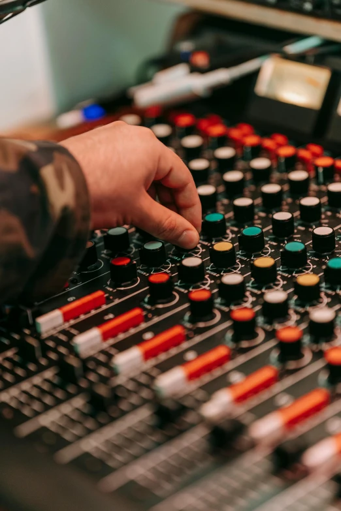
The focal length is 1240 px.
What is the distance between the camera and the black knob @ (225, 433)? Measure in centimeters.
61.0 cm

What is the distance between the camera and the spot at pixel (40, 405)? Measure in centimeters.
65.6 cm

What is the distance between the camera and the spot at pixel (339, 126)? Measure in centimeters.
87.1 cm

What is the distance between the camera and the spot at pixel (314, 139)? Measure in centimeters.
88.8 cm

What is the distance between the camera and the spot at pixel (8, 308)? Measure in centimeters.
72.5 cm

